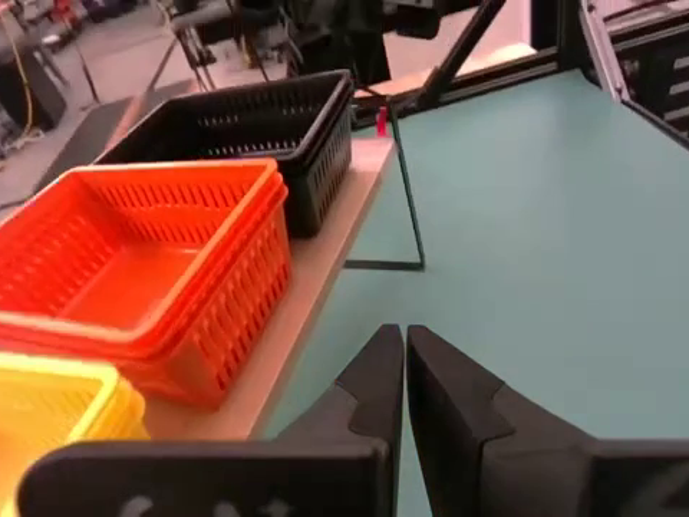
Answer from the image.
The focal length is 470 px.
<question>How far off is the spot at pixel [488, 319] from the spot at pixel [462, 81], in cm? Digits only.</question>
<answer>44.8</answer>
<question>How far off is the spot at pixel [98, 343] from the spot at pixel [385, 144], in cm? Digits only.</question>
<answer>25.2</answer>
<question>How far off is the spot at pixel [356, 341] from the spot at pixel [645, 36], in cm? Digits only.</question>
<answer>63.7</answer>
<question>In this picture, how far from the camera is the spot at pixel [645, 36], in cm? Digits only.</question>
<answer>66.3</answer>
